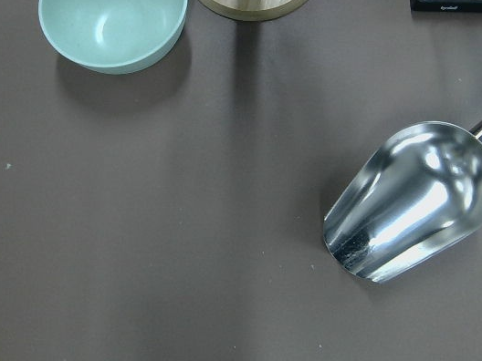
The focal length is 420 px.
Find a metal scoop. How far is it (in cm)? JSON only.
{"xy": [413, 201], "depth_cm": 35.5}
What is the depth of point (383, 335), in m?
0.348
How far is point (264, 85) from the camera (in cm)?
41.1
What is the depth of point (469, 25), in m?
0.418
